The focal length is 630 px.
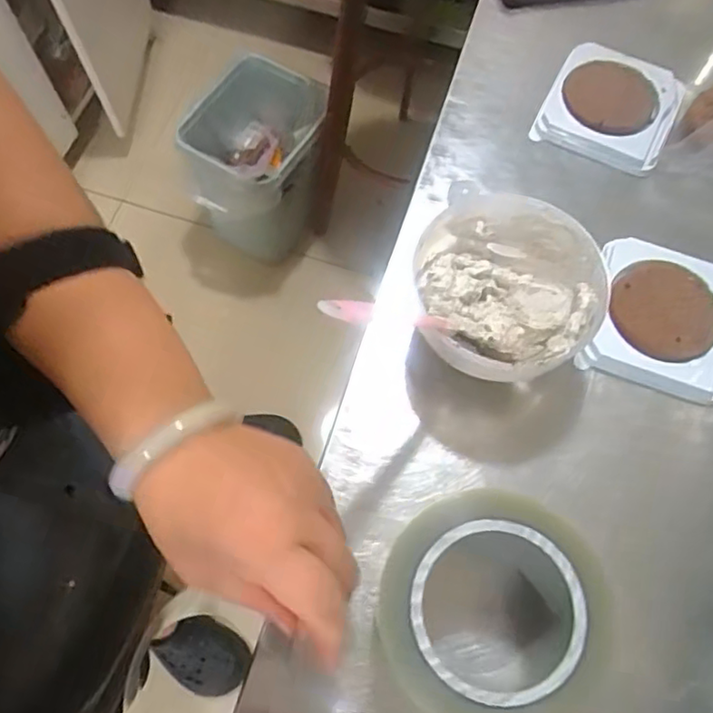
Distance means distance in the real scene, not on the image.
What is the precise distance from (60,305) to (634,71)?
1.685 feet

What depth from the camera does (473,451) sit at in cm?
44.2

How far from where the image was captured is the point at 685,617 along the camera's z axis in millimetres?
406

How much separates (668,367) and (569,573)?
0.632ft

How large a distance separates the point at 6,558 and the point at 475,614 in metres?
0.27

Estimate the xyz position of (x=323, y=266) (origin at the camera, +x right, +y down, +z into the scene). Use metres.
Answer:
(-0.078, -0.213, 1.496)

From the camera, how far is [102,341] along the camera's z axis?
27.6cm

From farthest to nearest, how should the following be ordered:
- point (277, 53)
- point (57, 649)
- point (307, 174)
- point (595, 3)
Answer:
point (277, 53)
point (307, 174)
point (595, 3)
point (57, 649)

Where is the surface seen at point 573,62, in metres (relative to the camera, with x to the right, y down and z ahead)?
(0.189, -0.256, 0.550)

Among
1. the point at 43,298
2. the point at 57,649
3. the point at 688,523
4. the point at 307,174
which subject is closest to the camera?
the point at 43,298

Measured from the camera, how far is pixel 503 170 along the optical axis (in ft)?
1.72

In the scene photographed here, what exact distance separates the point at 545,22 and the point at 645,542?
470 millimetres

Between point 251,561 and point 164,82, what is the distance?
1.84m

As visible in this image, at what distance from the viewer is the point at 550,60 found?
1.849 feet

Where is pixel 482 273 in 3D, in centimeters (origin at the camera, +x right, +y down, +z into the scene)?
(8.9, -5.9, 44.7)

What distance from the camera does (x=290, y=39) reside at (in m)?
1.70

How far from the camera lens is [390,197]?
4.566 ft

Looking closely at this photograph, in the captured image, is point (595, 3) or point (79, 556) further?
point (595, 3)

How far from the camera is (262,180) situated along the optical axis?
1.15 m

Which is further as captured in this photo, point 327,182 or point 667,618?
point 327,182

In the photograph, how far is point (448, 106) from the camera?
557 mm

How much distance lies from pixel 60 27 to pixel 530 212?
1289mm

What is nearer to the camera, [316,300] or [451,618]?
[451,618]
